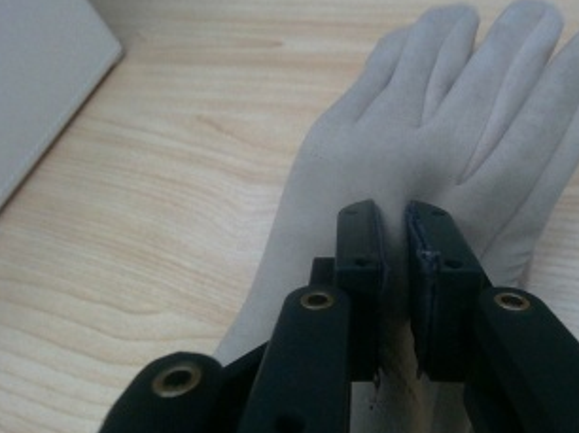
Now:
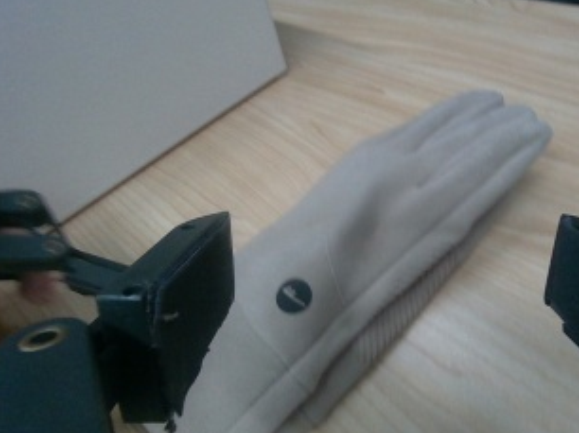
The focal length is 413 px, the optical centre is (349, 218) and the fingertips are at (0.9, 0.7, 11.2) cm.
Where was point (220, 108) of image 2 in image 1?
[43, 139]
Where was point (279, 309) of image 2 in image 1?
out of view
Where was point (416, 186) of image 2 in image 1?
[455, 183]
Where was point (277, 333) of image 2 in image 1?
out of view
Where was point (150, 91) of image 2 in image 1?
out of view
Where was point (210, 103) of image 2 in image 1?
[21, 136]
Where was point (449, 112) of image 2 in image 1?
[432, 42]
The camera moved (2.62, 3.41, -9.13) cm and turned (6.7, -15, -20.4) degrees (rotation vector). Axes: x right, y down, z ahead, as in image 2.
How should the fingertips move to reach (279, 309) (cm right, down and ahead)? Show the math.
In image 1: out of view, so can't triangulate
Estimated depth ≈ 16.6 cm
Right of the camera = (x - centre x) × depth / focal length = (279 - 349) × 16.6 / 413 = -2.8 cm
Down from the camera = (y - centre y) × depth / focal length = (309 - 218) × 16.6 / 413 = 3.7 cm
From the fingertips = (right, down, depth) - fingertips = (-2.8, 3.7, 16.6) - (0.9, 0.7, 11.2) = (-3.7, 3.0, 5.4) cm
Is that point where the fingertips would close? no
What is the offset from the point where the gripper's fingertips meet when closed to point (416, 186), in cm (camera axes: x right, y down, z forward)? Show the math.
In image 1: (455, 183)
Lens distortion: small
Corrected for the turn = (455, 183) rotated by (-6.7, 15, 20.4) degrees = (577, 294)
Disparity in x = 577 - 416 = 161 px
Pixels from centre = 577 - 349 = 228 px
Depth = (focal length × move right - pixels from centre × move ahead) / disparity = (413 × 2.62 - 228 × (-9.13)) / 161 = (1082.06 - (-2081.64)) / 161 = 3163.7 / 161 = 19.7 cm
Right of the camera = (x - centre x) × depth / focal length = (416 - 349) × 19.7 / 413 = 3.2 cm
Down from the camera = (y - centre y) × depth / focal length = (186 - 218) × 19.7 / 413 = -1.5 cm
From the fingertips = (right, down, depth) - fingertips = (3.2, -1.5, 19.7) - (0.9, 0.7, 11.2) = (2.3, -2.2, 8.5) cm
Is that point where the fingertips would close? no
